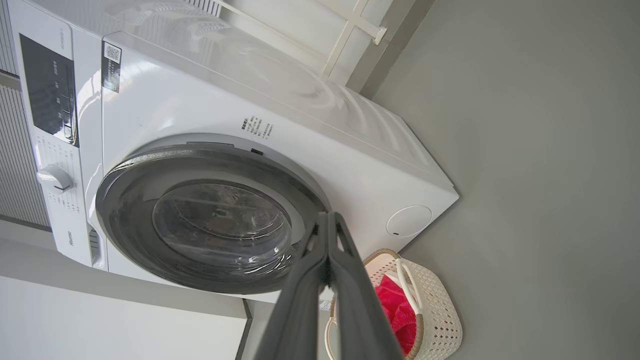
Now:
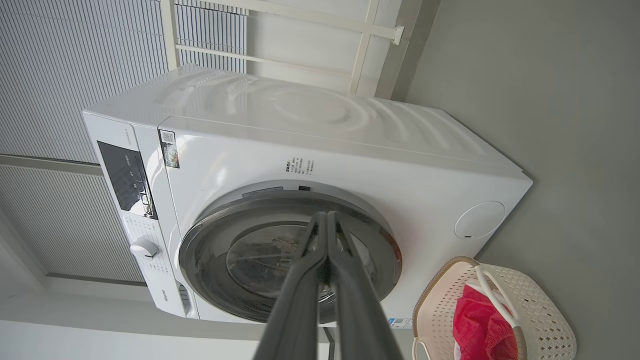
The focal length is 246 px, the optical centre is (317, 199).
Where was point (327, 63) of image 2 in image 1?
[307, 39]
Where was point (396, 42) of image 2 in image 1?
[376, 41]
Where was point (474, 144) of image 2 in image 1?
[420, 154]
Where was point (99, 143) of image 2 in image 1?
[22, 37]
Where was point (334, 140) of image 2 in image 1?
[298, 111]
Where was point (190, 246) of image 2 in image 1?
[113, 187]
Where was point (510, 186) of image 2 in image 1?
[440, 196]
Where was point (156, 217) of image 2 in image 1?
[77, 144]
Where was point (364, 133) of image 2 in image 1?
[328, 114]
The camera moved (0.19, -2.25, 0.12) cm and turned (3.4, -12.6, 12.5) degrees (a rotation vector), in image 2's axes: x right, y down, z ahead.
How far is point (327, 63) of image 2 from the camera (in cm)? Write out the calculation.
Match in image 1: (307, 39)
Lens distortion: small
Without the rotation = (307, 39) rotated by (-3.4, 12.6, -12.5) degrees = (329, 59)
Disparity in y = 59 - 63 = -4 px, too small to triangulate
Depth by eye ≈ 121.2 cm
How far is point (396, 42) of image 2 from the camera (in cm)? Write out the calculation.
Match in image 1: (376, 41)
Lens distortion: small
Without the rotation = (376, 41) rotated by (-3.4, 12.6, -12.5) degrees = (397, 37)
Disparity in y = 37 - 42 = -5 px, too small to triangulate
Depth by eye ≈ 108.1 cm
